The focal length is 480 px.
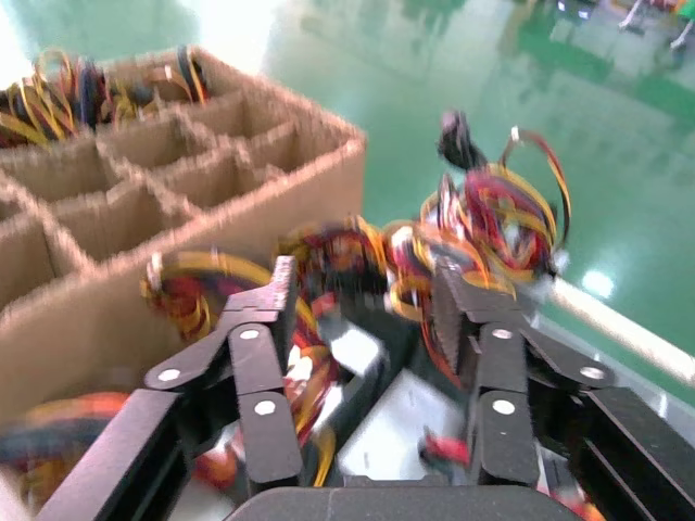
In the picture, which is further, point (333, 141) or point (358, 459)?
point (333, 141)

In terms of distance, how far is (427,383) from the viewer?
0.354 metres

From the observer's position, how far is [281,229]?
41.3 cm

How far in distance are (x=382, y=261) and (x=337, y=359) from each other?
0.090m

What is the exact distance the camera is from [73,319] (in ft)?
0.944

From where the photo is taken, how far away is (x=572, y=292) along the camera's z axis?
1.812 ft

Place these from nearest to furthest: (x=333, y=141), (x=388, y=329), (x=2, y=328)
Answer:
(x=2, y=328) < (x=388, y=329) < (x=333, y=141)

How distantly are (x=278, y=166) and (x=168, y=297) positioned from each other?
0.247 m

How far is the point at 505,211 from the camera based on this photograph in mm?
405

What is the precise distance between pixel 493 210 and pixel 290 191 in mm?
173

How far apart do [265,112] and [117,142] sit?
166 mm

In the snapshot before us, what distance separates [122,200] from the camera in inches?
15.23

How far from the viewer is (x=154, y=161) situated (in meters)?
0.485

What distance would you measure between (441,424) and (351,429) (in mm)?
66

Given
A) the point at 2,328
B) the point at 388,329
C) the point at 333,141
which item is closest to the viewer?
the point at 2,328

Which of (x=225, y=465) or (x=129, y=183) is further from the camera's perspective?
(x=129, y=183)

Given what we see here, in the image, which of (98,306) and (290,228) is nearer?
(98,306)

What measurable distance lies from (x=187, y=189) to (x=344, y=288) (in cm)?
17.8

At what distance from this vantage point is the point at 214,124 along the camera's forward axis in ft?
1.731

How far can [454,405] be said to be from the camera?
1.133ft

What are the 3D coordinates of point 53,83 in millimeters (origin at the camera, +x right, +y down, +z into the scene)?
(-272, -164, 428)

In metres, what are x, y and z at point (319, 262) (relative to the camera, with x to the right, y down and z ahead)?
(-0.023, 0.001, 0.382)

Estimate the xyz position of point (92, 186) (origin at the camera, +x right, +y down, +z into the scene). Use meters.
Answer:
(-0.244, -0.071, 0.445)
